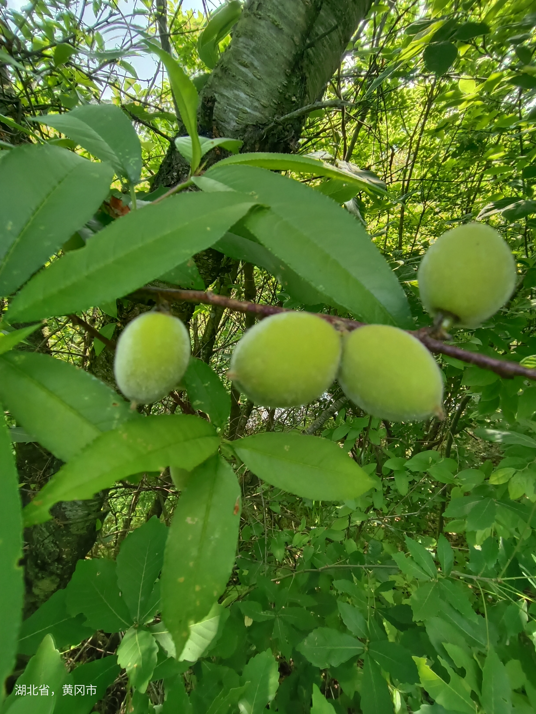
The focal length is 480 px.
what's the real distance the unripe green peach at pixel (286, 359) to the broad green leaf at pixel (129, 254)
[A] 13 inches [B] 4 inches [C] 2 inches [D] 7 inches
[C] 2 inches
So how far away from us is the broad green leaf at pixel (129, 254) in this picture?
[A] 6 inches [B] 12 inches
[A] 6 inches
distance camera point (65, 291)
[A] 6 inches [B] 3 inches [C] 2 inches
[A] 6 inches
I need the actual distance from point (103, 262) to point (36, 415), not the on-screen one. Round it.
2 inches
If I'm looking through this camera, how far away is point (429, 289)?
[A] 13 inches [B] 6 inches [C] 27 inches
[B] 6 inches
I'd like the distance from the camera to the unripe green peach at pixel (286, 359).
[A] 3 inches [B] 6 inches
[B] 6 inches
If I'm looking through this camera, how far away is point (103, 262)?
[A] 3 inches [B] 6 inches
[B] 6 inches
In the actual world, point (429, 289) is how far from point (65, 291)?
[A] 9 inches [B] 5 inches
[B] 5 inches
